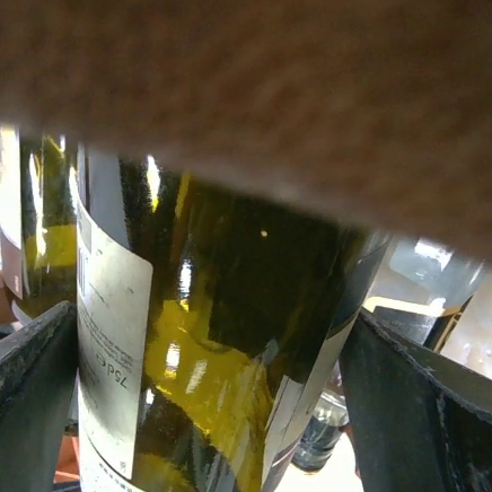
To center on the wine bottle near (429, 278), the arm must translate right.
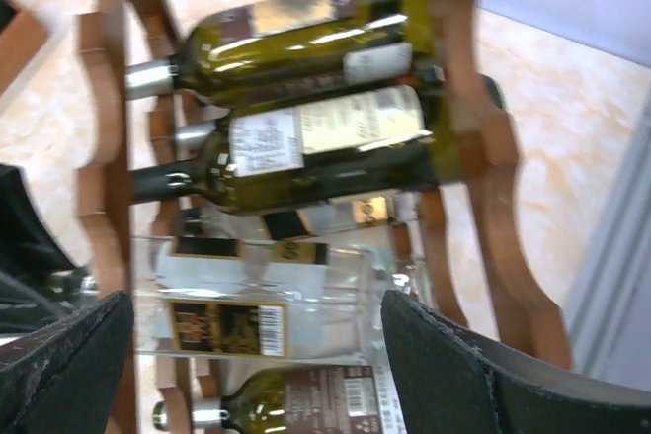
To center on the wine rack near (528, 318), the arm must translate right.
